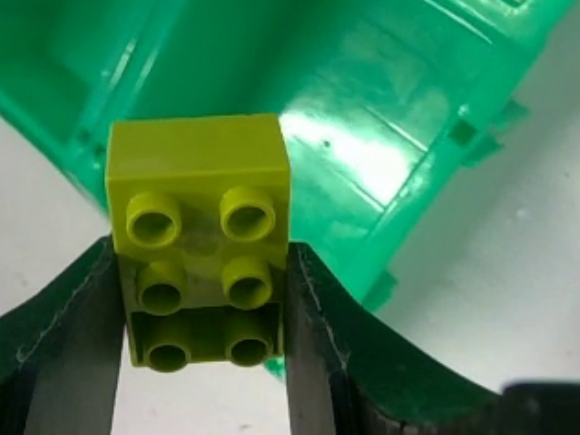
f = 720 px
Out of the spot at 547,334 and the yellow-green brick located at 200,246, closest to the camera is the yellow-green brick located at 200,246.
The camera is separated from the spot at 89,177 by 283 millimetres.
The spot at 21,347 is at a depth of 88 millimetres.
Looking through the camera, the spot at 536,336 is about 297 millimetres away.
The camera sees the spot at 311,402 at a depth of 94 millimetres.
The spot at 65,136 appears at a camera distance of 342 millimetres.
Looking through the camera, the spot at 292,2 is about 307 millimetres away.
